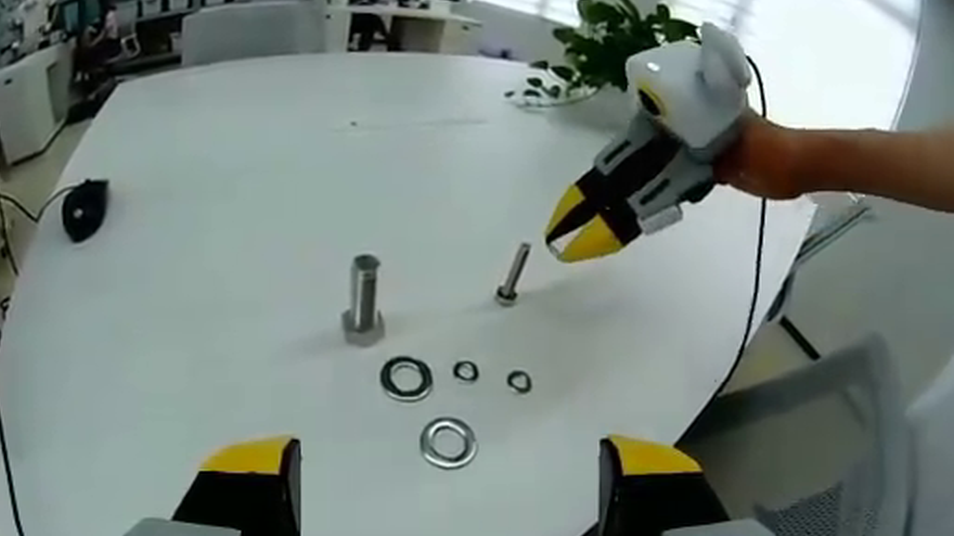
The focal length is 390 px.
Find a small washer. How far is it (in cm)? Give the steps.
Pixel: (392, 364)
Opposite edges: (381, 379), (431, 379)
Size in the image = 431 - 381 = 50 px
True size: about 3.5 cm
Depth = focal length * true size / size in the image = 390 * 3.5 / 50 = 27.3 cm
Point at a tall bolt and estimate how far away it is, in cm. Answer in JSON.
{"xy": [503, 295], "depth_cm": 33.8}
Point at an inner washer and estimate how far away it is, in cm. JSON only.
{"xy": [453, 425], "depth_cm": 24.6}
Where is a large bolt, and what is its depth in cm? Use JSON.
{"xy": [364, 329], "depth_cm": 27.8}
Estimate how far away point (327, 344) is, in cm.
27.5
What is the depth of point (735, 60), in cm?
15.5
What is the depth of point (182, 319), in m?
0.26
